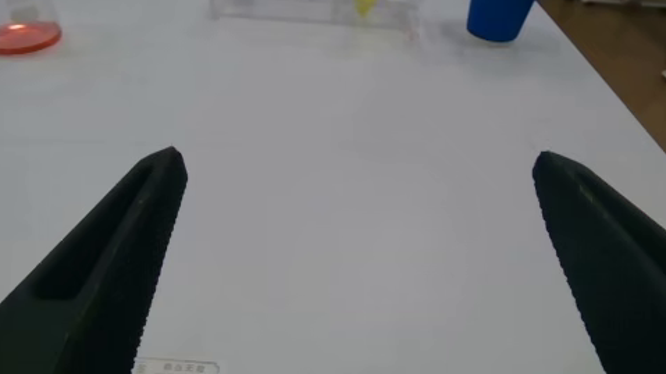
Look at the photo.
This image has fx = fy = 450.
When pixel 661,71 and pixel 214,174 are compared by distance to the camera, the closer is pixel 214,174.
In the real scene, pixel 402,47 and pixel 424,89 are separated by 8.6 cm, point to point.
The direct distance between pixel 214,174 and pixel 478,173 works out to 19.9 cm.
Looking through the camera, pixel 424,89 is about 43.4 cm away.
